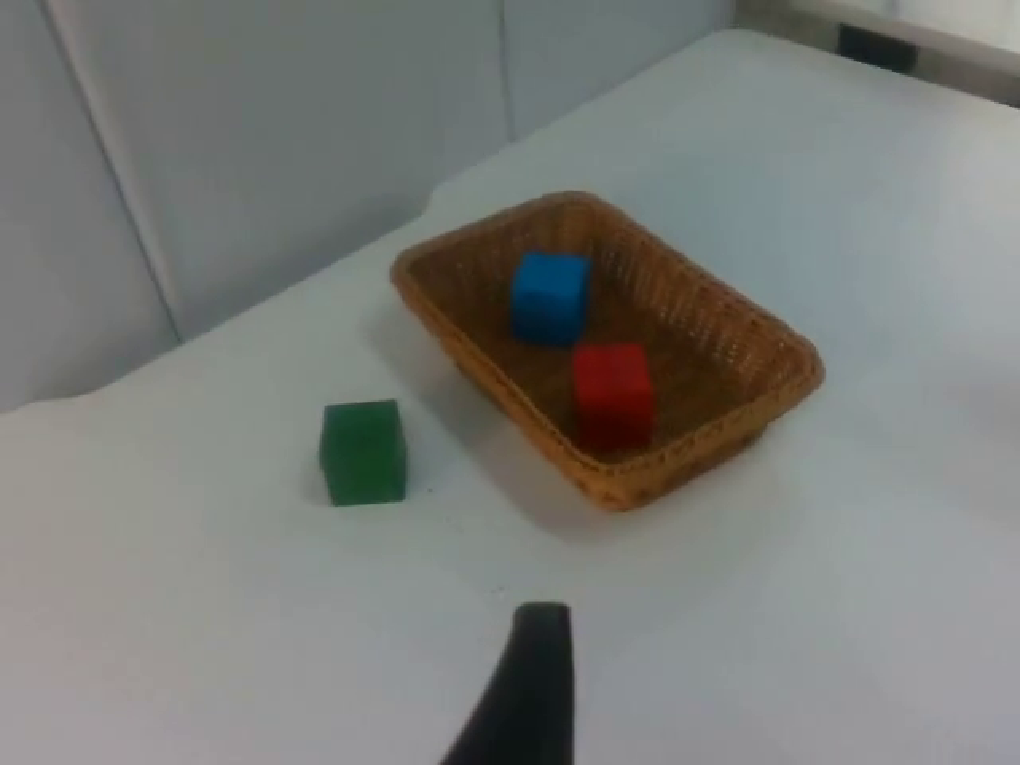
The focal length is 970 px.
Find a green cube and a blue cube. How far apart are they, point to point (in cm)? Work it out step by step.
Green cube: at (362, 450), depth ~ 61.9 cm
Blue cube: at (550, 282), depth ~ 71.8 cm
Gap in the image plane ~ 17.0 cm
Depth gap = 71.8 - 61.9 = 9.9 cm
Distance = sqrt(gap in the image plane**2 + depth gap**2) = sqrt(17.0**2 + 9.9**2) = 19.7 cm
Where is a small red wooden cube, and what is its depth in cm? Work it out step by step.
Position in the image: (614, 397)
Edges: (612, 345), (612, 450)
Apparent size = 450 - 345 = 105 px
Physical size ~ 7.1 cm
Distance from the camera = focal length * physical size / apparent size = 970 * 7.1 / 105 = 65.6 cm
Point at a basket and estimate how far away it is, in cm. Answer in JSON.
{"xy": [727, 365], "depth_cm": 70.4}
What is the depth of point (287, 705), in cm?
54.6
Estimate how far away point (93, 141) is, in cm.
69.1
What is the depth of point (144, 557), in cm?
63.0
